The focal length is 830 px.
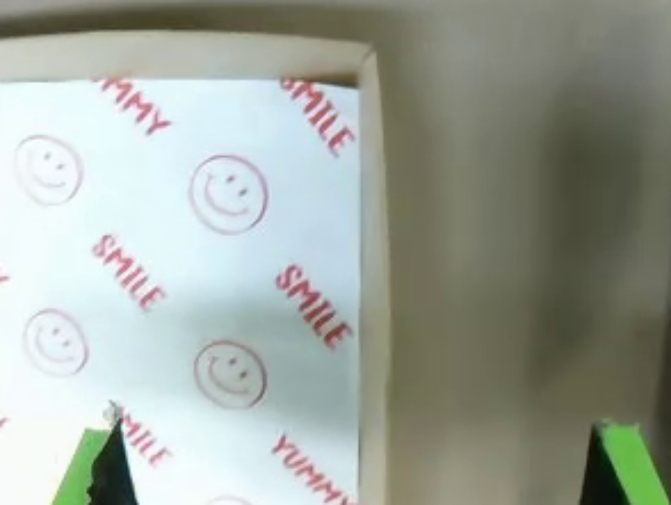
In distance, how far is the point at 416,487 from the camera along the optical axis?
0.197 meters

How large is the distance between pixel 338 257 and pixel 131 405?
0.067m

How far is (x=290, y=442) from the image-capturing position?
193 mm

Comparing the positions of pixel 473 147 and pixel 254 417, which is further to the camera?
pixel 254 417

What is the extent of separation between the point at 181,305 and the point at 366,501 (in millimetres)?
64

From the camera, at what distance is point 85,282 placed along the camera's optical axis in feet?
0.624

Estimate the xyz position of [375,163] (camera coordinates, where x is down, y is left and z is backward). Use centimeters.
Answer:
(-1.8, -0.8, -16.9)

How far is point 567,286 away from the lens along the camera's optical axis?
6.91 inches

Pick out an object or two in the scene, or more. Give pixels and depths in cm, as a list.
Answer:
- empty paper-lined box [115,270]: 18.8 cm

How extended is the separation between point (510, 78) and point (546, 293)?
0.047 m

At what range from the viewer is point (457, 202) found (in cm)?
17.4

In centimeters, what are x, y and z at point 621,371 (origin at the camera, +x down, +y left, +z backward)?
(2.7, -6.5, -17.9)

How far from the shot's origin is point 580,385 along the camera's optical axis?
182mm

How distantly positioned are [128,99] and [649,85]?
4.33 inches

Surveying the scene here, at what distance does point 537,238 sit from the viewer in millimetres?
174

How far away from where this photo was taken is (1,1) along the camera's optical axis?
178 mm

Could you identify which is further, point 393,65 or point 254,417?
point 254,417
